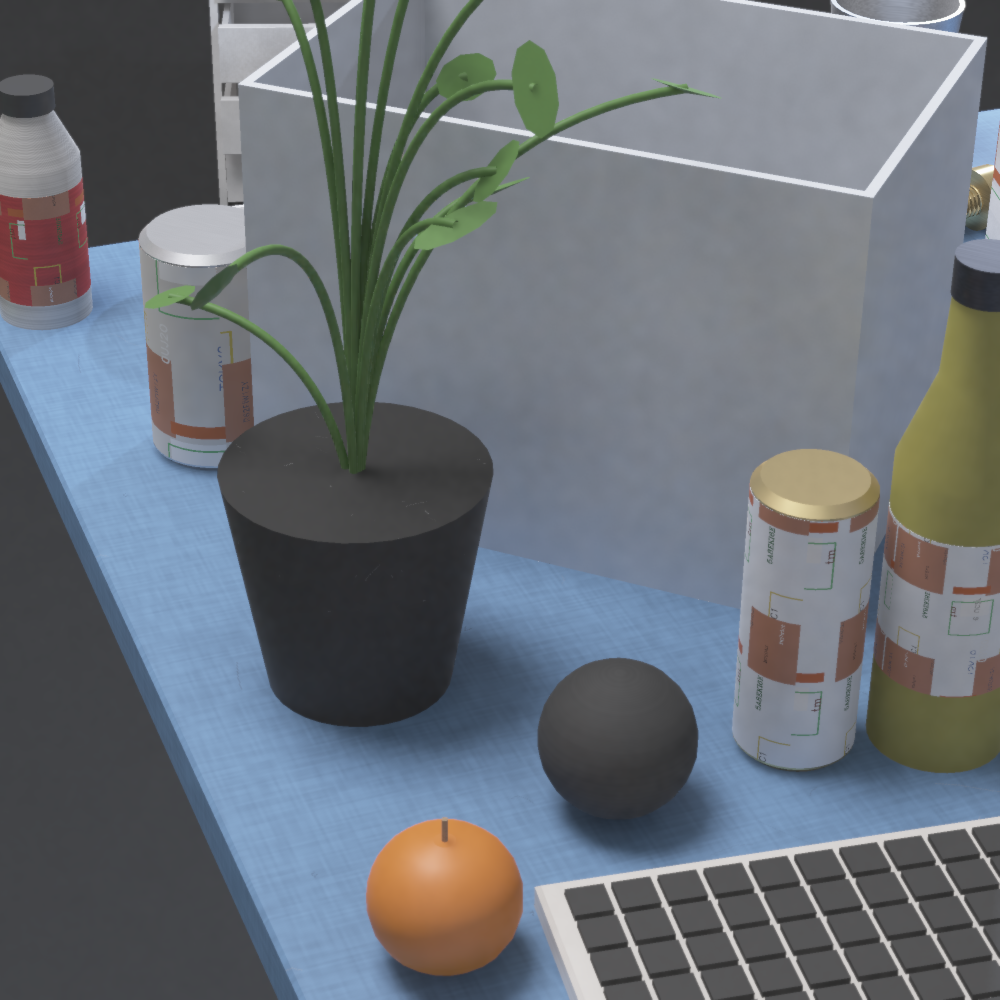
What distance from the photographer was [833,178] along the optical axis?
4.189 feet

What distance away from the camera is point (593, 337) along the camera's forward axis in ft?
3.76

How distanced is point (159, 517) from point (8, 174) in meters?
0.24

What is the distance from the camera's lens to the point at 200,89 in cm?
403.1

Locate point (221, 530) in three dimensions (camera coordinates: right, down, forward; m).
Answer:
(-0.137, 0.015, 1.241)

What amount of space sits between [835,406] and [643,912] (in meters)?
0.26

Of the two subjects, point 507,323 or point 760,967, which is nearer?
point 760,967

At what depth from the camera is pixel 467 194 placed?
3.395 ft

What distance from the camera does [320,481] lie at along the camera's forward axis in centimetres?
107.6

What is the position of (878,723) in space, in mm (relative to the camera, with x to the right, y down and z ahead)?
(163, 96, 1090)

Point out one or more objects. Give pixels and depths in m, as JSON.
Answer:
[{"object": "can", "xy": [804, 608], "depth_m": 1.032}]

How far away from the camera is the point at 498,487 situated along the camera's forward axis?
3.964ft

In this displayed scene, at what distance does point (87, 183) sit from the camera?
3.72 m

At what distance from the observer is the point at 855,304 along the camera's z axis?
1085mm

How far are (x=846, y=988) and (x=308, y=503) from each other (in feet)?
0.99

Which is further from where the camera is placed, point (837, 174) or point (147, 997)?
point (147, 997)

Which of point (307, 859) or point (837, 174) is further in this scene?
point (837, 174)

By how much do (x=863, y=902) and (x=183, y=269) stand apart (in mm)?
466
